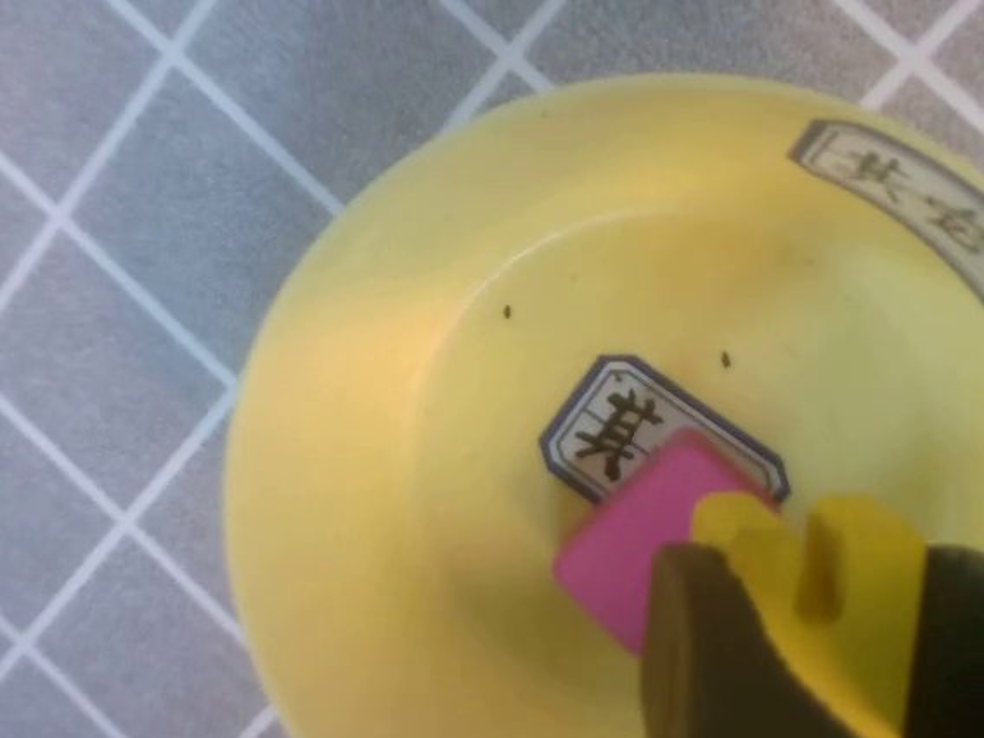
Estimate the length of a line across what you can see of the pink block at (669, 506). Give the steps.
Actual size ≈ 3.3 cm
Edges: (590, 614), (712, 449)
Apparent size = sqrt((712 - 590)^2 + (614 - 449)^2) = 205 px
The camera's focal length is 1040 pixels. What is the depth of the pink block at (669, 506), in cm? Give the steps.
Depth = focal length * actual size / apparent size = 1040 * 3.3 / 205 = 16.7 cm
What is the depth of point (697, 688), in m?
0.083
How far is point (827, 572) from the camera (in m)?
0.117
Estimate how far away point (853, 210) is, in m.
0.150
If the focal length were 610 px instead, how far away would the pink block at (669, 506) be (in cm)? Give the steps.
Depth = focal length * actual size / apparent size = 610 * 3.3 / 205 = 9.8 cm
